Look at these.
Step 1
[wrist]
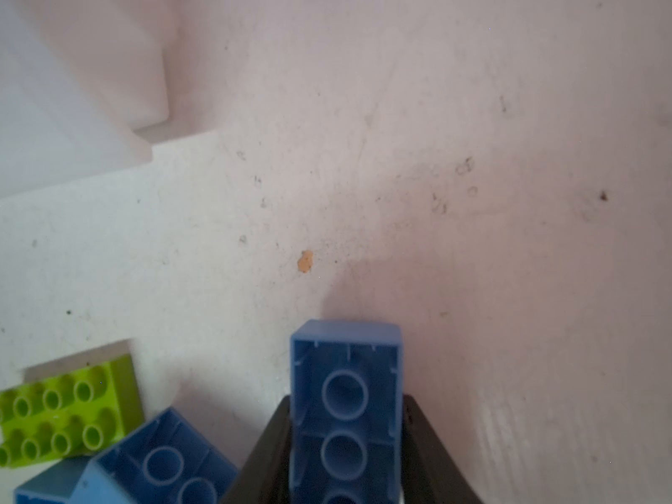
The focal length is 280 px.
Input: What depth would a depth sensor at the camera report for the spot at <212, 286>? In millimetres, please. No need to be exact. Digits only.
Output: 114
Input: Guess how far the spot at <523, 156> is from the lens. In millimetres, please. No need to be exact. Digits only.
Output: 90
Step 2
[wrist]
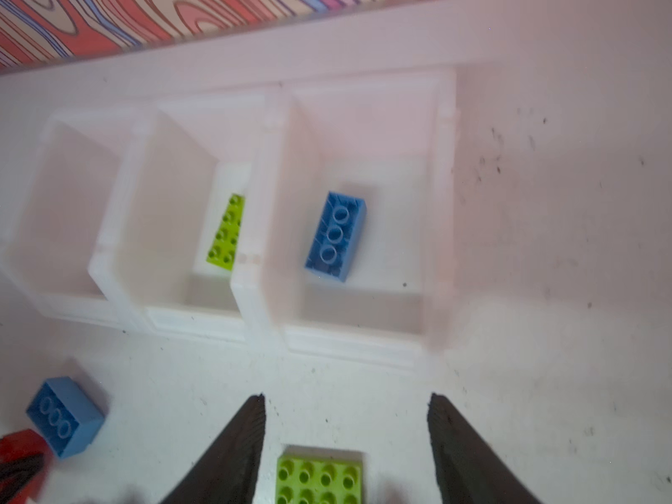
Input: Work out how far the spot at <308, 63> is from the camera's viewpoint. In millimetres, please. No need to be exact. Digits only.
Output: 313
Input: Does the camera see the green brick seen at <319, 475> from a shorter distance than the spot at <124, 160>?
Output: yes
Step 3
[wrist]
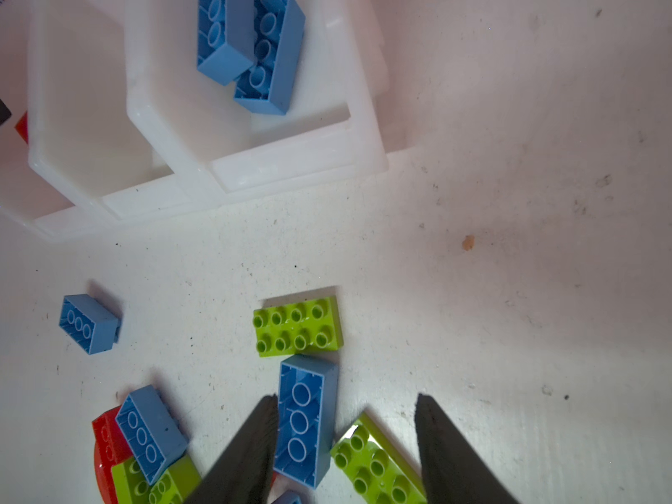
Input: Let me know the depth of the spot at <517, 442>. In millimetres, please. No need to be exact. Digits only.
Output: 141
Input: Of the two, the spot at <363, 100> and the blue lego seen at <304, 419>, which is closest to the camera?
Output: spot at <363, 100>
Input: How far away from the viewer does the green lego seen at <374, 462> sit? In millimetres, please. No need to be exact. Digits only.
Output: 165
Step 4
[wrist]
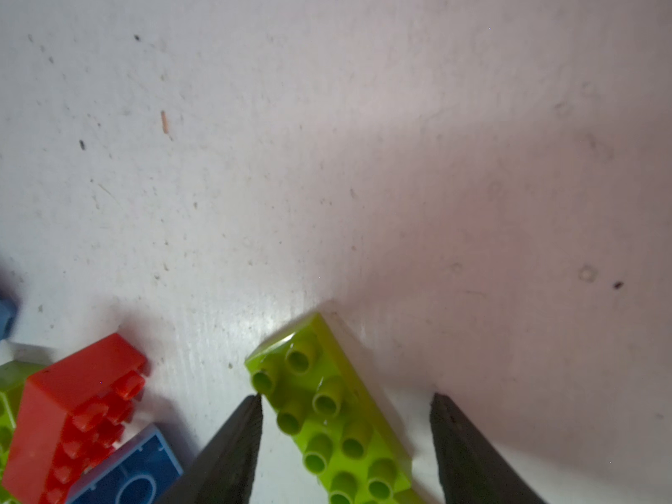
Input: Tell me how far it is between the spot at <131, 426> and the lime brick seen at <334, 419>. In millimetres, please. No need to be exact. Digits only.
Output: 114
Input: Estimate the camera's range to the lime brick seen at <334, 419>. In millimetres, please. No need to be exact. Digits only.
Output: 94
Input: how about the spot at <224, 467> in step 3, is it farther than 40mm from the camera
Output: yes
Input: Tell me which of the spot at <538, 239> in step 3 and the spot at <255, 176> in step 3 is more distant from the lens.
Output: spot at <255, 176> in step 3
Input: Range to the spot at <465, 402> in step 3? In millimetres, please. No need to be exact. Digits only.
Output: 152
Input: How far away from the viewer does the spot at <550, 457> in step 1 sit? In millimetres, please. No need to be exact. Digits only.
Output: 88
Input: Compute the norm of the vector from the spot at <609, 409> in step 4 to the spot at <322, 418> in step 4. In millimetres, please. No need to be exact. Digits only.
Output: 87
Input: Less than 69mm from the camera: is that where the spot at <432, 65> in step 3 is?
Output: no
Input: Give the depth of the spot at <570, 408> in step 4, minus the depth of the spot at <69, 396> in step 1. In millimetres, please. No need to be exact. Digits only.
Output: -34
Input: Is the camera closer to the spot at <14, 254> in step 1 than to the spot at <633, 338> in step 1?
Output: no
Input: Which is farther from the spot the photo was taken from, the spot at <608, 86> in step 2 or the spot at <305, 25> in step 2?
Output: spot at <305, 25> in step 2
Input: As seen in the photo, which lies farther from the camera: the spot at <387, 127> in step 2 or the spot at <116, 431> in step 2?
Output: spot at <116, 431> in step 2
